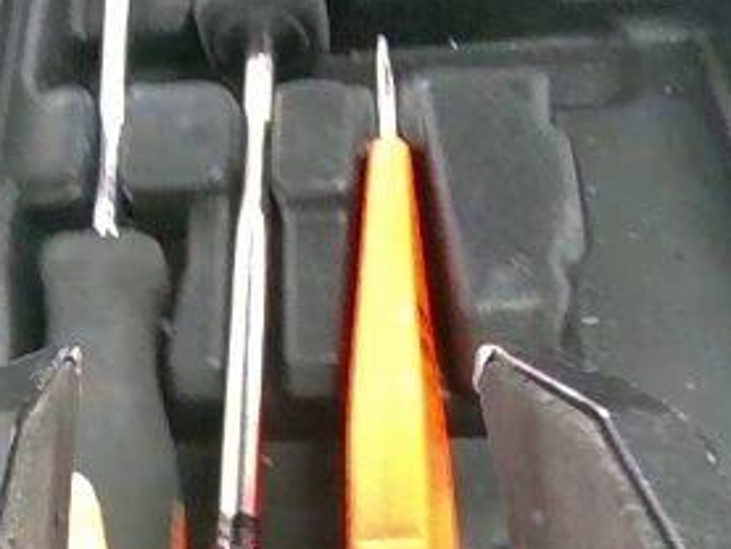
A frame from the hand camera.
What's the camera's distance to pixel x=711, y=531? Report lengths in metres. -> ~0.083m.
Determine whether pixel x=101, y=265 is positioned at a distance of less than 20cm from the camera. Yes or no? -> Yes.
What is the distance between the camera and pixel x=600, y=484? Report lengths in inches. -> ~4.1in.
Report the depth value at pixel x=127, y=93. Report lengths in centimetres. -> ~15.9cm.
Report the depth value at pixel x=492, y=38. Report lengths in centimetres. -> ~18.1cm.
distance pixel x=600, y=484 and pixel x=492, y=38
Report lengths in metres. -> ~0.096m.
